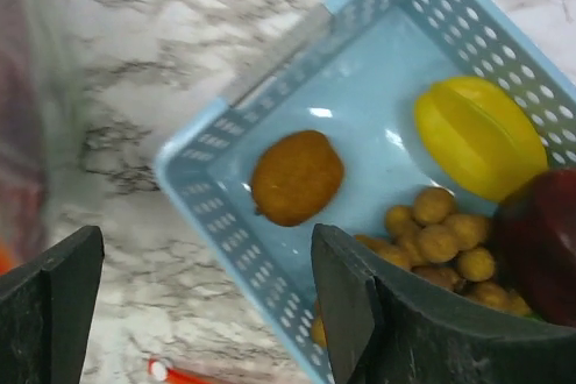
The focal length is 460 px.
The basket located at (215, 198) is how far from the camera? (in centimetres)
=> Close to 33.5 centimetres.
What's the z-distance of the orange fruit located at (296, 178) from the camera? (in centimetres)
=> That's 30.6 centimetres.
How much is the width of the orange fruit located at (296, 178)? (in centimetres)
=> roughly 6.6 centimetres
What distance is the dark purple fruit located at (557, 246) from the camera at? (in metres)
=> That's 0.224 metres.
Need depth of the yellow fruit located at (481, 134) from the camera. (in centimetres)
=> The yellow fruit located at (481, 134) sits about 27.7 centimetres away.
